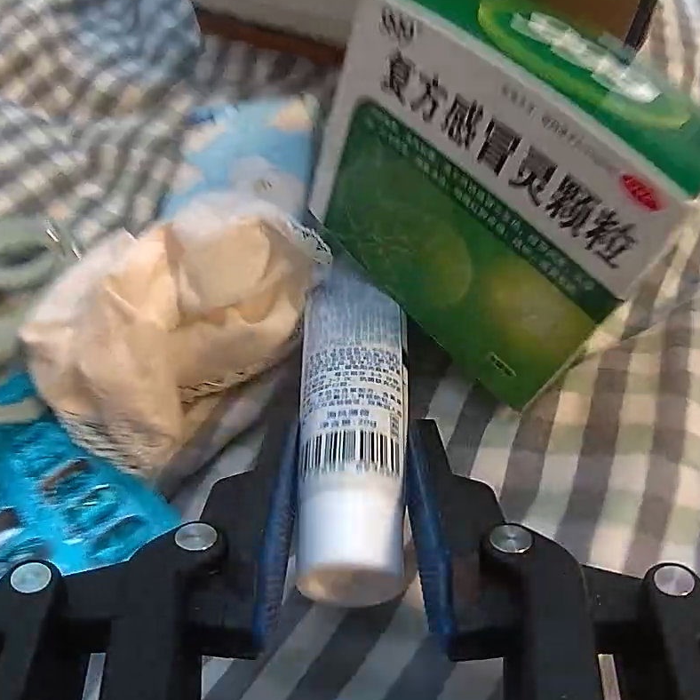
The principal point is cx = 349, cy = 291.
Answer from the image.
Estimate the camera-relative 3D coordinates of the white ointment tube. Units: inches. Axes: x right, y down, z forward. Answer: 0.0, 1.1, 4.2
